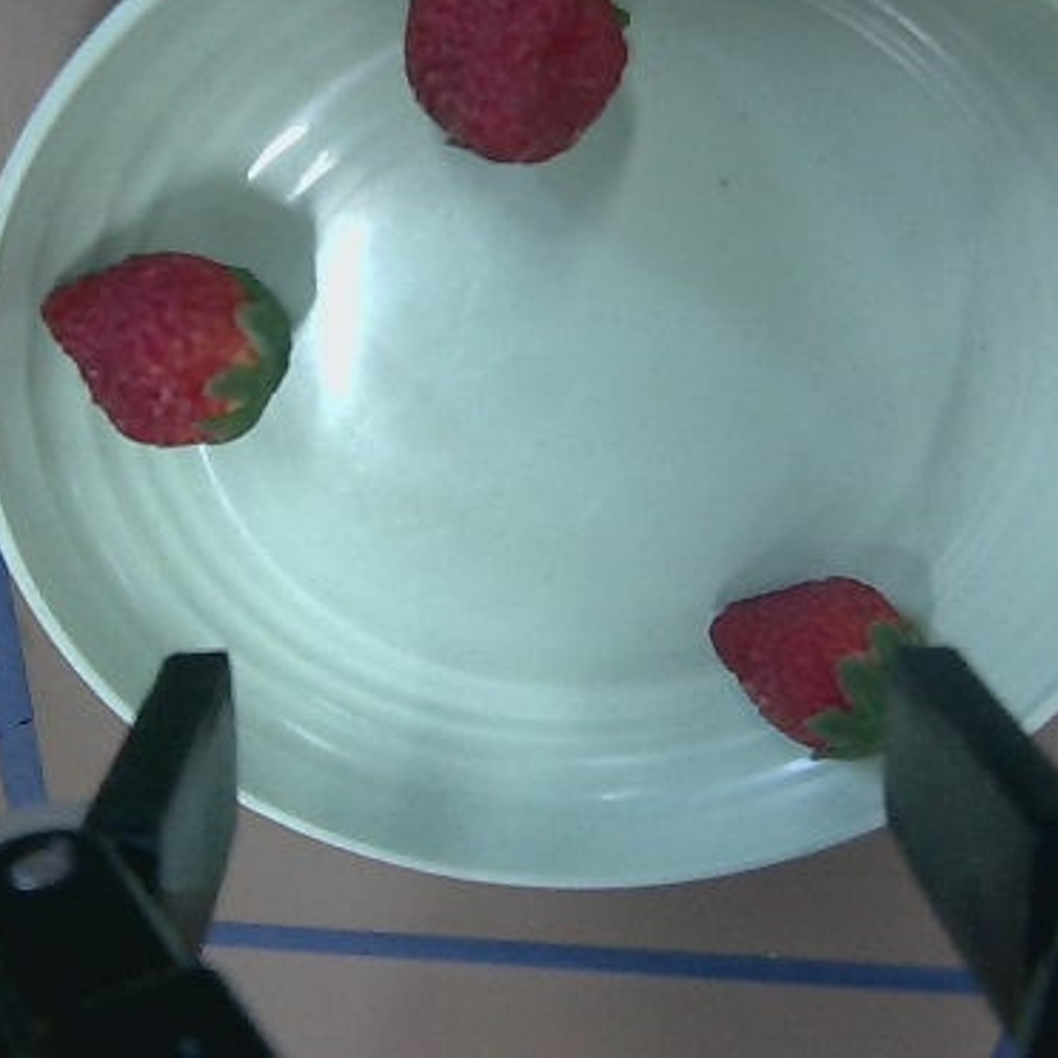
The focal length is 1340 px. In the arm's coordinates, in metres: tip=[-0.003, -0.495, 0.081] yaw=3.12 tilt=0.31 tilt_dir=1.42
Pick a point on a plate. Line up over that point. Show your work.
Plate: at (862, 300)
Where the gripper would land: (557, 372)
Error right in the image ≈ 0.050 m
Error up in the image ≈ 0.014 m
Image right, in the arm's axes = (cos(yaw), sin(yaw)) = (cos(3.12), sin(3.12)) = (-1.000, 0.022)
Image up, in the arm's axes = (-sin(yaw), cos(yaw)) = (-0.022, -1.000)
Move = error right · image right + error up · image up = 0.050 · (-1.000, 0.022) + 0.014 · (-0.022, -1.000) = (-0.050, -0.013) m
Target = tip + move = (-0.003, -0.495) + (-0.050, -0.013) = (-0.053, -0.508) m
Distance to move = √((-0.050)² + (-0.013)²) = 0.052 m
Already lined up (within 0.02 m)? 0.052 ≥ 0.02, so no
